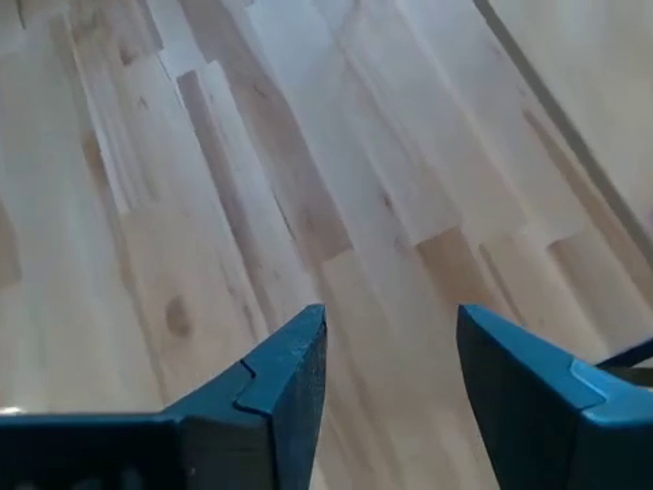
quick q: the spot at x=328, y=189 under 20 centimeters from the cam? Nope.
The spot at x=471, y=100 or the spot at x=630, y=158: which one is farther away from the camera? spot at x=471, y=100
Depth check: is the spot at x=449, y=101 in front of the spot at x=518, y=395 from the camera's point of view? Nope.
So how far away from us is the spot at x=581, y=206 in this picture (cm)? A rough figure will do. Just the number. 34
